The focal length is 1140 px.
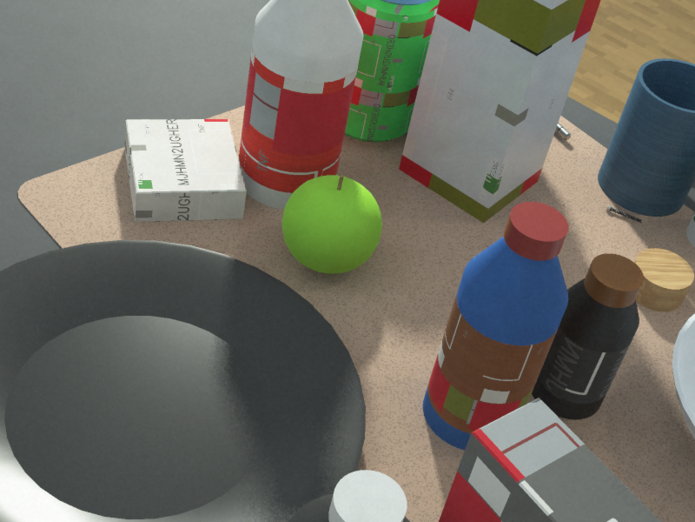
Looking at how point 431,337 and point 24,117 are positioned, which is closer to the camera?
point 431,337

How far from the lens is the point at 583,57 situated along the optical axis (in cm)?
247.5

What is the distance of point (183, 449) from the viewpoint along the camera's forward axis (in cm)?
61.3

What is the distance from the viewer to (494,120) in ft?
2.466

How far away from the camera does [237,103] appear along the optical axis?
86.0 cm

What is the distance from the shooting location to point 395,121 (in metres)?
0.835

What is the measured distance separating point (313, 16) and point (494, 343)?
0.237m

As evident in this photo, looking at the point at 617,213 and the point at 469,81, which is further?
the point at 617,213

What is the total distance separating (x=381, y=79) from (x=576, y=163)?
17.4 cm

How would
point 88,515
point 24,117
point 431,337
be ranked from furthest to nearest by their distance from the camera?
point 24,117, point 431,337, point 88,515

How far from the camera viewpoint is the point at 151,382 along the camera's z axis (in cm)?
64.4

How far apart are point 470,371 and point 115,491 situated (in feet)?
0.644

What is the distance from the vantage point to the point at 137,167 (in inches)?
29.35

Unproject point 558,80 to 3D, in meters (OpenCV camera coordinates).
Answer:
(0.141, -0.120, 0.762)

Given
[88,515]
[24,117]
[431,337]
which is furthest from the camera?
[24,117]

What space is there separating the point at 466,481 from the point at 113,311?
0.953ft

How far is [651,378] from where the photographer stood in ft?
2.346

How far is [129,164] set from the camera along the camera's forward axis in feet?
2.524

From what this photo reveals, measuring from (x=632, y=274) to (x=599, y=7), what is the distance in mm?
2155

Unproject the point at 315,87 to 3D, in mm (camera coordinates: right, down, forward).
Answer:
(-20, -108, 711)

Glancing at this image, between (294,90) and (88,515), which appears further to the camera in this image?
(294,90)

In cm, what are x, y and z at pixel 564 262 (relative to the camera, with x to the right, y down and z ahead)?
(14.9, 0.1, 78.4)

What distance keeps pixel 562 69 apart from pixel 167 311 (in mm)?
305
